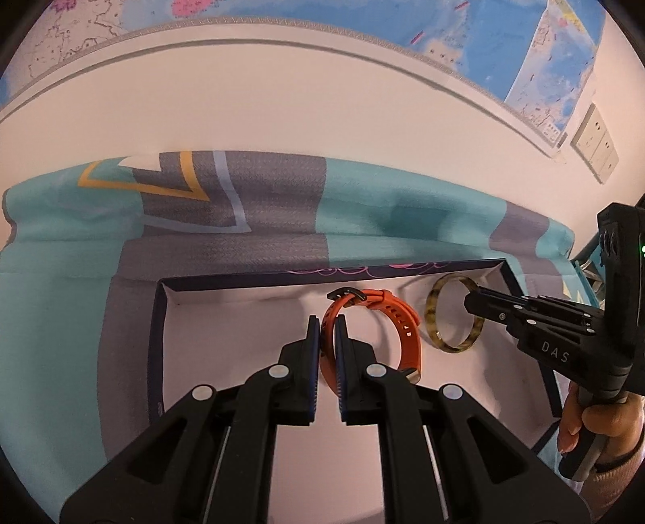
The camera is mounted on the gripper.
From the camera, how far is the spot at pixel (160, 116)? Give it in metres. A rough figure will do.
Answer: 0.14 m
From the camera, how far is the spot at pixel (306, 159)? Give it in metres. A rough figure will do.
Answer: 0.19 m
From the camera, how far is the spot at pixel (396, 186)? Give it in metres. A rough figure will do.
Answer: 0.22 m
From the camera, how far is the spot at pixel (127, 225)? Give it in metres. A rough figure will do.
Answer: 0.18 m
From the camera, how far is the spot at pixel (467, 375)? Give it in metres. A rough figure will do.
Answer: 0.16 m
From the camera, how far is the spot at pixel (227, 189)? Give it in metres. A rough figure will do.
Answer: 0.19 m
